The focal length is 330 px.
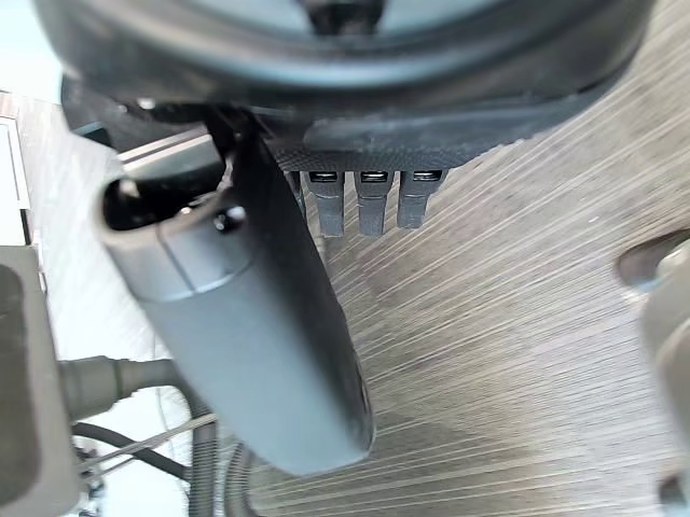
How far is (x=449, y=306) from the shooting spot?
25.92 inches

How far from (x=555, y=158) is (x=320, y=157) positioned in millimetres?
592

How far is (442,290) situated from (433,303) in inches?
1.34

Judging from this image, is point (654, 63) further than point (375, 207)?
Yes

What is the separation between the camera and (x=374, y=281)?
0.76m

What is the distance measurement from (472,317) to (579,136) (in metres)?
0.35

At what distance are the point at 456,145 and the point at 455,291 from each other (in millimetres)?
617

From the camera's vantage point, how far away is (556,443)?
0.56m

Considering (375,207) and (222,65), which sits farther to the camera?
(375,207)

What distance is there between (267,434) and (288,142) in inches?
2.40

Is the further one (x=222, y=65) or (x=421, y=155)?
(x=421, y=155)

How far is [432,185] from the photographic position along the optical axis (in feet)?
0.43

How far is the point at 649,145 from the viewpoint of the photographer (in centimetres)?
46.6

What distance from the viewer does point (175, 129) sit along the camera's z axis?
0.05 meters

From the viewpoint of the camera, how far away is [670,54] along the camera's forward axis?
1.455 feet

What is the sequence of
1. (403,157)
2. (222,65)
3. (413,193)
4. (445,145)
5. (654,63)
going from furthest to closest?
1. (654,63)
2. (413,193)
3. (403,157)
4. (445,145)
5. (222,65)

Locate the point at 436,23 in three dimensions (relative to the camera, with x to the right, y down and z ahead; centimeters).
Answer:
(1.1, -3.1, 4.1)

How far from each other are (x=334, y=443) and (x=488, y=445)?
697 mm

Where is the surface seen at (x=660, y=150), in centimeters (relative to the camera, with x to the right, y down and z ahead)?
(45.3, -16.5, 45.9)

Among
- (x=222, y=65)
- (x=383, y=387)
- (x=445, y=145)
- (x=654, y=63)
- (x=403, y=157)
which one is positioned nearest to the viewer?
(x=222, y=65)

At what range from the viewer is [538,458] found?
1.902 feet

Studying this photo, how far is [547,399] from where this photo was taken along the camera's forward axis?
1.861ft

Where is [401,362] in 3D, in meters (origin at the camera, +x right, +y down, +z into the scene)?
(0.121, 0.221, 0.729)
